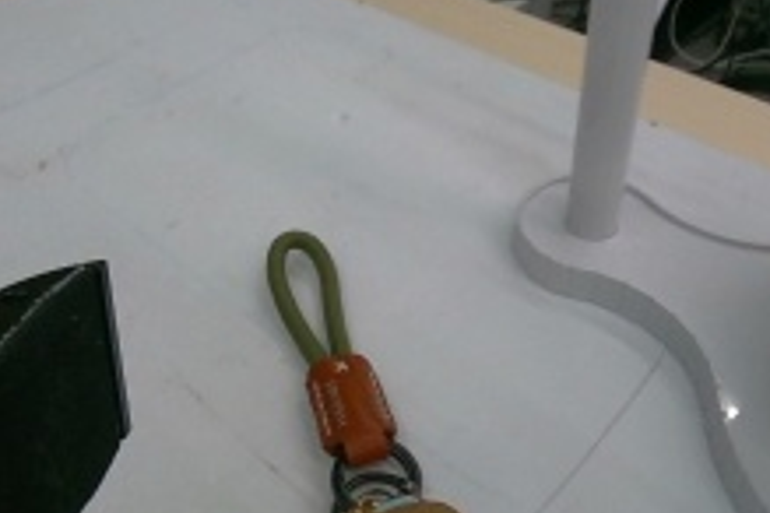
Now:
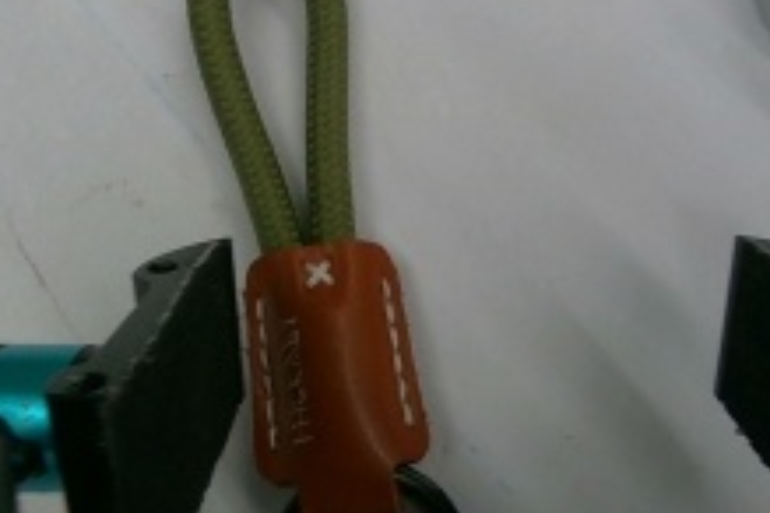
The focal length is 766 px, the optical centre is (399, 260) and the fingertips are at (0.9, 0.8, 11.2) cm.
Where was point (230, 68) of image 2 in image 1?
[288, 298]
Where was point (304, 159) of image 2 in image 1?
[325, 331]
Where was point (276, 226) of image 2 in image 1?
[317, 355]
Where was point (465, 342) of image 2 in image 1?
[407, 398]
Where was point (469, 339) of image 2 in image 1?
[409, 397]
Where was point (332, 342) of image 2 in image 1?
[351, 391]
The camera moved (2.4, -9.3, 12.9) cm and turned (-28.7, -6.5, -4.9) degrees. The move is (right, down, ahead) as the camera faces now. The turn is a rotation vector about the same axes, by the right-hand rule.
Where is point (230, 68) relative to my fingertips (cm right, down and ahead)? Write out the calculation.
Match in image 1: (288, 298)
Lens distortion: small
Without the rotation = (288, 298) rotated by (28.7, 6.5, 4.9) degrees = (385, -117)
Shift in y = -117 - 68 = -185 px
Pixels from centre = -117 - 260 = -377 px
Depth = (focal length * move down - pixels from centre * move ahead) / shift = (766 * (-9.3) - (-377) * 12.9) / (-185) = (-7123.8 - (-4863.3)) / (-185) = -2260.5 / (-185) = 12.2 cm
Right of the camera = (x - centre x) * depth / focal length = (230 - 399) * 12.2 / 766 = -2.7 cm
Down from the camera = (y - centre y) * depth / focal length = (68 - 260) * 12.2 / 766 = -3.1 cm
Offset = (right, down, depth) - fingertips = (-2.7, -3.1, 12.2) - (0.9, 0.8, 11.2) = (-3.6, -3.9, 1.0) cm
If I closed now, would that point be between the fingertips? no
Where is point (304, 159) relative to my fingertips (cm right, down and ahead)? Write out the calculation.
Match in image 1: (325, 331)
Lens distortion: small
Without the rotation = (325, 331) rotated by (28.7, 6.5, 4.9) degrees = (423, -74)
Shift in y = -74 - 159 = -233 px
Pixels from centre = -74 - 260 = -334 px
Depth = (focal length * move down - pixels from centre * move ahead) / shift = (766 * (-9.3) - (-334) * 12.9) / (-233) = (-7123.8 - (-4308.6)) / (-233) = -2815.2 / (-233) = 12.1 cm
Right of the camera = (x - centre x) * depth / focal length = (304 - 399) * 12.1 / 766 = -1.5 cm
Down from the camera = (y - centre y) * depth / focal length = (159 - 260) * 12.1 / 766 = -1.6 cm
Offset = (right, down, depth) - fingertips = (-1.5, -1.6, 12.1) - (0.9, 0.8, 11.2) = (-2.4, -2.4, 0.9) cm
If I closed now, would that point be between the fingertips? no
